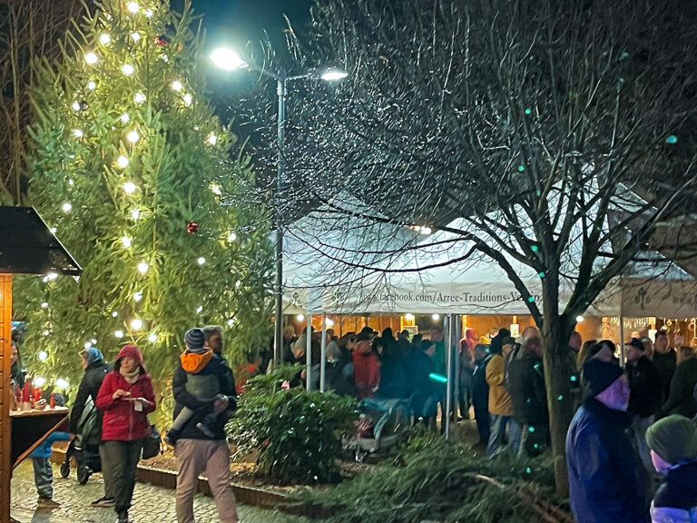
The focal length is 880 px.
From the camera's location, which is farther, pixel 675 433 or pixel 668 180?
pixel 668 180

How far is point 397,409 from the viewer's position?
12561 millimetres

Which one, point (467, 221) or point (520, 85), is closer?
point (520, 85)

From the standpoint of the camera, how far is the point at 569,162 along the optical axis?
8165 millimetres

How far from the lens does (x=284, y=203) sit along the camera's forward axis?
987 cm

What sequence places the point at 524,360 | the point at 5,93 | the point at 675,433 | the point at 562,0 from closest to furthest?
the point at 675,433 < the point at 562,0 < the point at 524,360 < the point at 5,93

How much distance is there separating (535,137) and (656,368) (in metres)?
3.98

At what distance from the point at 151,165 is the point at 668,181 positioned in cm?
671

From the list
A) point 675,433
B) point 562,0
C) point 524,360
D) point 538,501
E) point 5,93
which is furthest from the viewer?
point 5,93

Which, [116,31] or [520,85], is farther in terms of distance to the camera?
[116,31]

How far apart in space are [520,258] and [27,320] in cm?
754

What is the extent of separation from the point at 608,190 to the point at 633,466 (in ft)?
13.9

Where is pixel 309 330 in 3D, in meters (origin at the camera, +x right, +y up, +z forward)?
(-0.59, -1.05, 13.33)

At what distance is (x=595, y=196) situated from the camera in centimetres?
856

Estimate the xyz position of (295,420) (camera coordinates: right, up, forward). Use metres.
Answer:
(-0.60, -1.79, 9.88)

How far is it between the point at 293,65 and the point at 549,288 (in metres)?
5.07

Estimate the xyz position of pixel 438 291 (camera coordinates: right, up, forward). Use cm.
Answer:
(114, -39, 1119)

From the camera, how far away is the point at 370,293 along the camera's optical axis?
35.6 ft

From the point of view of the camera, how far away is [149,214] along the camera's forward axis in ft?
40.0

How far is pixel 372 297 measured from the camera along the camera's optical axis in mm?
11024

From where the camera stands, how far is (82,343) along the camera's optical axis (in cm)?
1236

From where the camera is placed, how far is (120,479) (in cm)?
872

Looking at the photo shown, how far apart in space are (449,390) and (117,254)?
5.00m
